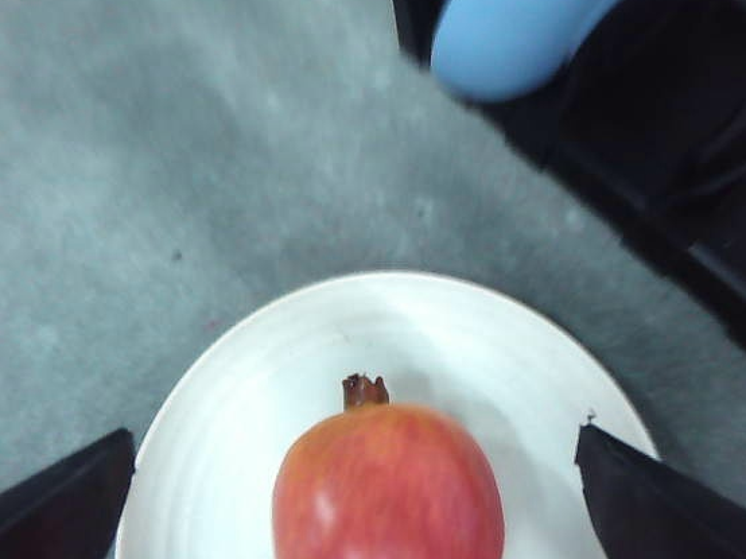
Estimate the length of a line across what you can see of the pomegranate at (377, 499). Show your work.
Actual size ≈ 7.0 cm
Edges: (272, 499), (500, 499)
Apparent size = 500 - 272 = 228 px
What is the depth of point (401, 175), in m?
0.29
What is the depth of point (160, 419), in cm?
24.5
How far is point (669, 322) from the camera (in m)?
0.25
